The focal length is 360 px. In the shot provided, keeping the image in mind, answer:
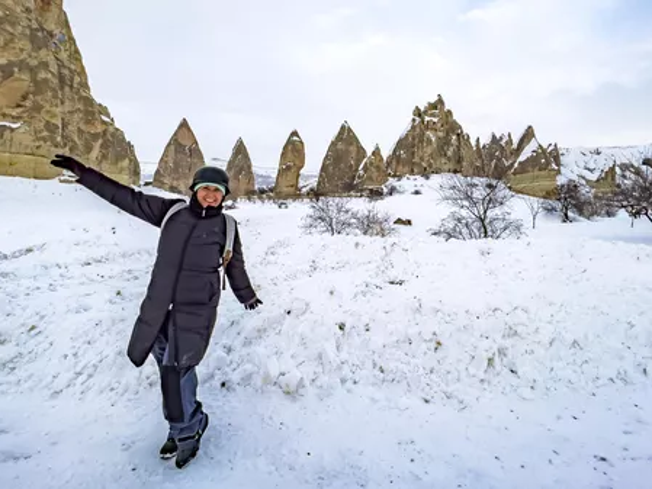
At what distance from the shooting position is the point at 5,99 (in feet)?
58.2

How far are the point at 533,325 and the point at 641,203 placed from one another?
21600 millimetres

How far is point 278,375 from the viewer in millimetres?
4042

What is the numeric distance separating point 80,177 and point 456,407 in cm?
396

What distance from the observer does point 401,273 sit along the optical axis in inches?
246

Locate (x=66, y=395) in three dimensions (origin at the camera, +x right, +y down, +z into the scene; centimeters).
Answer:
(-266, 155, 389)

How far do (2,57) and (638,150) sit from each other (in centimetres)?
10076

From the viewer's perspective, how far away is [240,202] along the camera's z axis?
3461 centimetres

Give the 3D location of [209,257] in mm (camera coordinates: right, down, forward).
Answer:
(-903, 99, 2900)

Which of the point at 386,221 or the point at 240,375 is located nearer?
the point at 240,375

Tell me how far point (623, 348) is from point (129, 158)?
101ft

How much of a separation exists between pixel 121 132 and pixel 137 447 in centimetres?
2925

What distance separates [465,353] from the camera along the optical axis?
168 inches

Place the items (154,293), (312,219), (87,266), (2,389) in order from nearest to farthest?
(154,293) < (2,389) < (87,266) < (312,219)

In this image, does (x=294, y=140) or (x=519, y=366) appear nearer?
(x=519, y=366)

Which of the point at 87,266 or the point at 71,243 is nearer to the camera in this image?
the point at 87,266

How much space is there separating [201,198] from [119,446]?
2166 mm

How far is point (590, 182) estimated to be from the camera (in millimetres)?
53279

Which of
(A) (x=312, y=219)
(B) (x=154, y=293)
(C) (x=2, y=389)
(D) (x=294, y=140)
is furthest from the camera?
(D) (x=294, y=140)

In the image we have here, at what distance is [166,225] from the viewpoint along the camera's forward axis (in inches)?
112

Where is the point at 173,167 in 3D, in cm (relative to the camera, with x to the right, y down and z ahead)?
(-1475, -754, 3627)

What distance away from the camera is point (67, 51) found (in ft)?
73.2

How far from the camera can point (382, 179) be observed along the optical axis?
149 feet
